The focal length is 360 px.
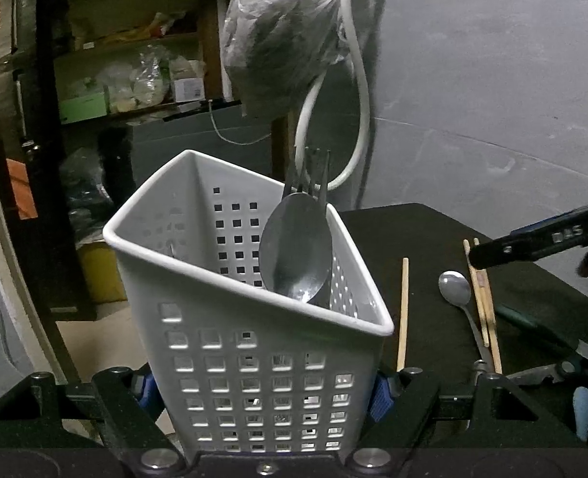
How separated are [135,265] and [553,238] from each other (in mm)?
261

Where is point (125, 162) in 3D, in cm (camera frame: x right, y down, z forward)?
(-78.3, -37.6, 154.6)

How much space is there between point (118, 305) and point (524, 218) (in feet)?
5.455

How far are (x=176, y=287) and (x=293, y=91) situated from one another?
1.982ft

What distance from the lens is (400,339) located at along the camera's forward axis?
0.968 feet

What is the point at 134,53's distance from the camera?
62.26 inches

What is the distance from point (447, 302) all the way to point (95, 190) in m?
1.557

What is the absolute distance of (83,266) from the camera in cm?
143.3

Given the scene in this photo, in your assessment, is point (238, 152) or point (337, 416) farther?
point (238, 152)

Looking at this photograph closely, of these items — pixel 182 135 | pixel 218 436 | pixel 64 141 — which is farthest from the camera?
pixel 64 141

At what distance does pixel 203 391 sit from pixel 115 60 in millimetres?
1973

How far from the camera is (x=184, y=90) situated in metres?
1.727

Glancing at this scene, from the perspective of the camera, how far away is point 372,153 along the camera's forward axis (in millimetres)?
762

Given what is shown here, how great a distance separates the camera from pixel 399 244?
0.480 meters

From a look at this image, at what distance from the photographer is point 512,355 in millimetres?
268

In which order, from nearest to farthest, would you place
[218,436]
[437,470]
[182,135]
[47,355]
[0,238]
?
[437,470] < [218,436] < [0,238] < [47,355] < [182,135]

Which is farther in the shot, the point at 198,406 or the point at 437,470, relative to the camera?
the point at 198,406

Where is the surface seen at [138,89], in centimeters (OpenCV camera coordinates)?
(-79.6, -80.5, 166.3)

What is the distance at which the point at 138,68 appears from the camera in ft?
5.333

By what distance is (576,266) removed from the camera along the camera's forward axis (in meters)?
0.363

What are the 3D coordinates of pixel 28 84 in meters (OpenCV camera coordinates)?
(-1.017, -0.640, 1.038)

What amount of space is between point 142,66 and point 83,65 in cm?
32.2

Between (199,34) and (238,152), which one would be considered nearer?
(238,152)
